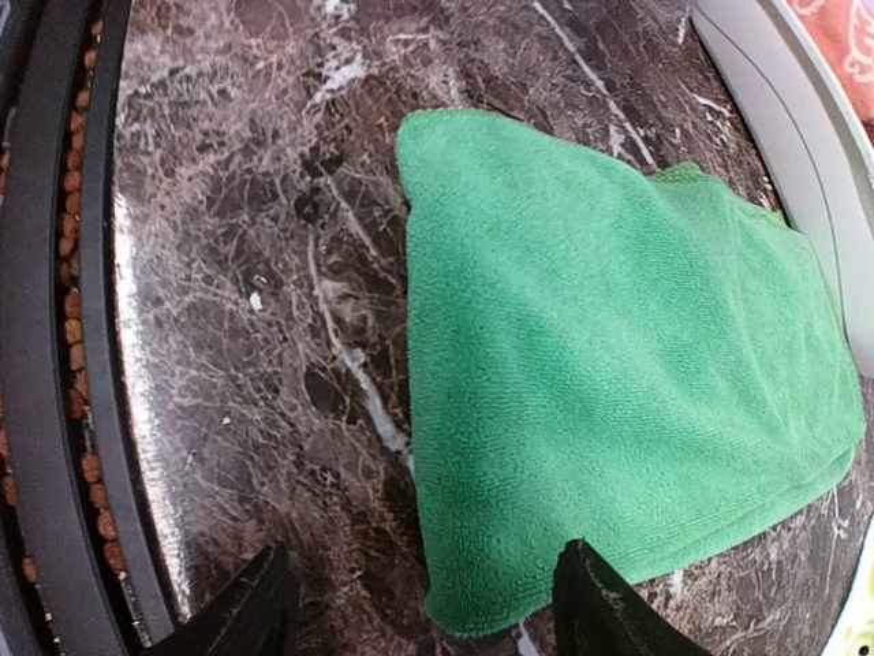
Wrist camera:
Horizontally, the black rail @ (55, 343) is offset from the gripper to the left.
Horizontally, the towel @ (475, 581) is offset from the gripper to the right.
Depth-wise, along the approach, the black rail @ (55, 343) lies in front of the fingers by 0.03 metres.
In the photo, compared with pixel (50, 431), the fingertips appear lower.
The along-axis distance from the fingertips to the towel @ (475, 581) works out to 0.01 metres.
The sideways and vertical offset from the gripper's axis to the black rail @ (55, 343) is 0.10 metres to the left and 0.04 metres up.
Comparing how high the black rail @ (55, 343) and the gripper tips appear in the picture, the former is higher.
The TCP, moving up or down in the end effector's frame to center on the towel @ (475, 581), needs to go 0.02 metres down.
